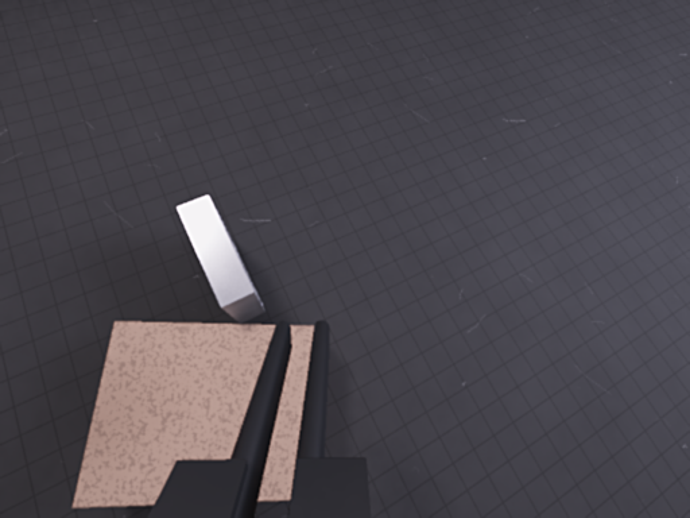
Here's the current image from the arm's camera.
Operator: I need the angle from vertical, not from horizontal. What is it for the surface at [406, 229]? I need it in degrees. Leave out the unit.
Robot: 90
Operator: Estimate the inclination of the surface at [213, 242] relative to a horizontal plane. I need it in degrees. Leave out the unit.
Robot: 0
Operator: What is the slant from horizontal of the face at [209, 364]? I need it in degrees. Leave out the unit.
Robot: 0
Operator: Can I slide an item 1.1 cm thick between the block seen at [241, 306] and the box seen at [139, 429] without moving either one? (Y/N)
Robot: N.
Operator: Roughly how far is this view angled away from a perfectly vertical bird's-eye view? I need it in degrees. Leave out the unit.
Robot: 20
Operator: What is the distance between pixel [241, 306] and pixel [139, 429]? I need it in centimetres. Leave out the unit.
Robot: 8.6
